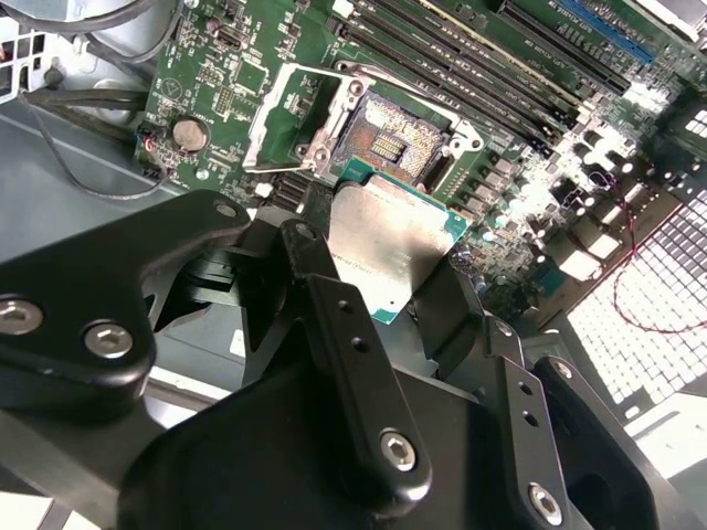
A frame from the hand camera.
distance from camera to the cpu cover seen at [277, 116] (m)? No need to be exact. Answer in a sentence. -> Along the camera's viewing axis, the cpu cover seen at [277, 116] is 0.27 meters out.
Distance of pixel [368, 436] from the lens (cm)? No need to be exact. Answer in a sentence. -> The depth of pixel [368, 436] is 6 centimeters.
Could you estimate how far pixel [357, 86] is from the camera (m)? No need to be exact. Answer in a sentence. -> Pixel [357, 86] has a depth from the camera of 0.25 meters.
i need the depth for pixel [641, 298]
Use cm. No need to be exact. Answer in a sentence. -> Looking through the camera, pixel [641, 298] is about 26 centimeters away.
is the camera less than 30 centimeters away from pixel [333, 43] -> yes
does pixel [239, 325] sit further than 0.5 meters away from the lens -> no
